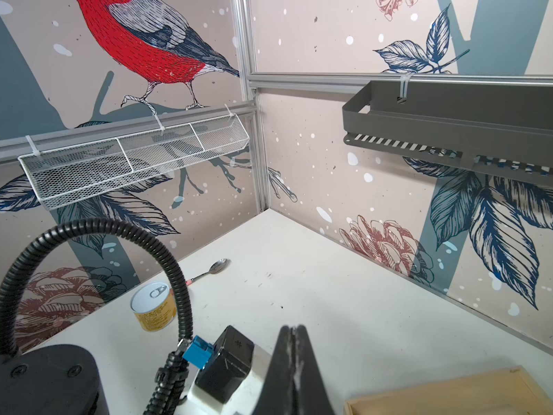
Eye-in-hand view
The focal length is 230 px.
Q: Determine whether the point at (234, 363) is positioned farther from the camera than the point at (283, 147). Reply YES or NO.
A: NO
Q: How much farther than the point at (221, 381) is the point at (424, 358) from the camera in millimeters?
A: Roughly 261 mm farther from the camera.
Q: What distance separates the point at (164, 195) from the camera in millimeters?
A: 674 mm.
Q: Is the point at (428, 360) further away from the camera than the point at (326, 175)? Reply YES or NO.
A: NO
